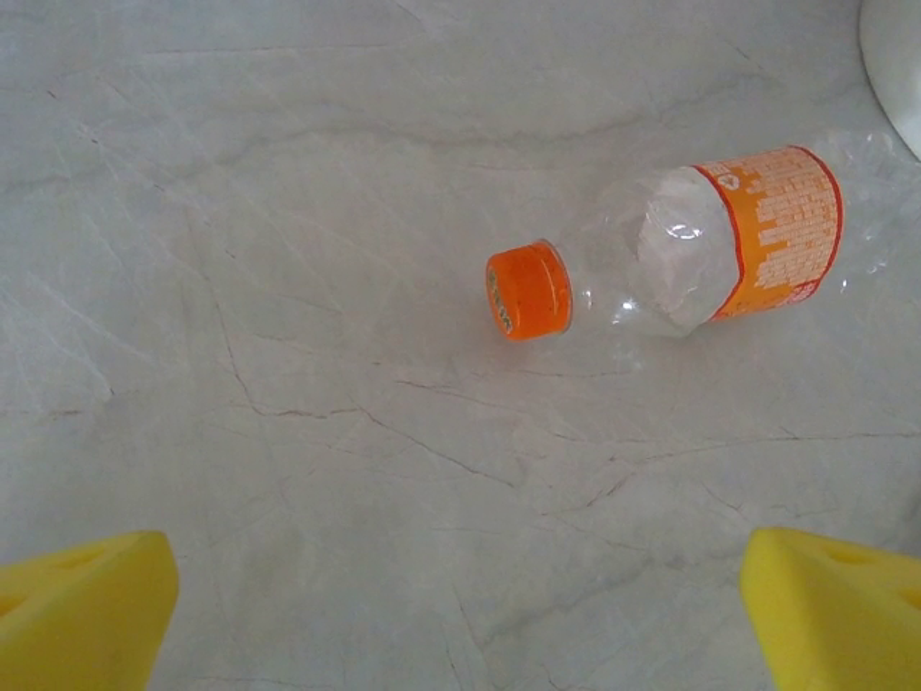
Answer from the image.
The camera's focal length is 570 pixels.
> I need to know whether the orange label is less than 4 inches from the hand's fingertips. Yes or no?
No
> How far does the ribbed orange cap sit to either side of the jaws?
0.9 inches right
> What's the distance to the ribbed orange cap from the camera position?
7.0 inches
